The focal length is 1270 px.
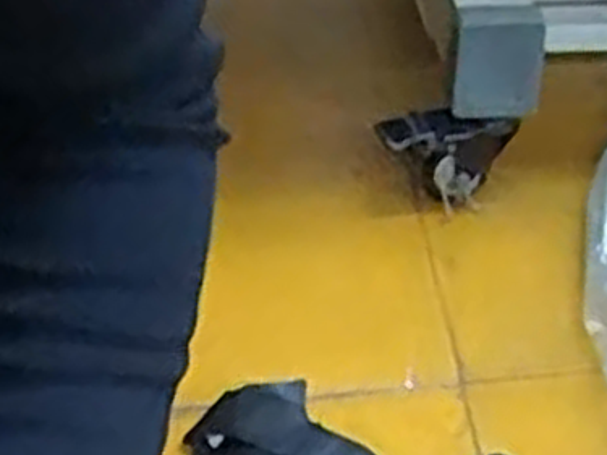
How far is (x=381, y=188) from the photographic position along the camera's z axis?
82.5 centimetres

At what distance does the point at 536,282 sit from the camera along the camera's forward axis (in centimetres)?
73.9

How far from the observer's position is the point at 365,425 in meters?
0.665

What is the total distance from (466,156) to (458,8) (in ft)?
0.300

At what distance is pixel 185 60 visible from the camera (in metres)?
0.389

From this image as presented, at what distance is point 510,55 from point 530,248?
0.381 ft

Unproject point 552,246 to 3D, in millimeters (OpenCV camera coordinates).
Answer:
(152, 11, 766)

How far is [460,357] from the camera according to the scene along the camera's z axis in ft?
2.341

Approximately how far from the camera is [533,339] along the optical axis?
2.325ft

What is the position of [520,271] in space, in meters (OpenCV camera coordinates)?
(0.129, 0.026, 0.748)

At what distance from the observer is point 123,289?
358 mm

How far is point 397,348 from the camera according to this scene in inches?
28.65

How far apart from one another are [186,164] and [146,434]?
0.264ft

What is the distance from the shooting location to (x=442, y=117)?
791 mm

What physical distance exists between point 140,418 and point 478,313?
404 mm

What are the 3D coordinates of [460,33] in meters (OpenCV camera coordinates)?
(0.093, -0.114, 0.749)
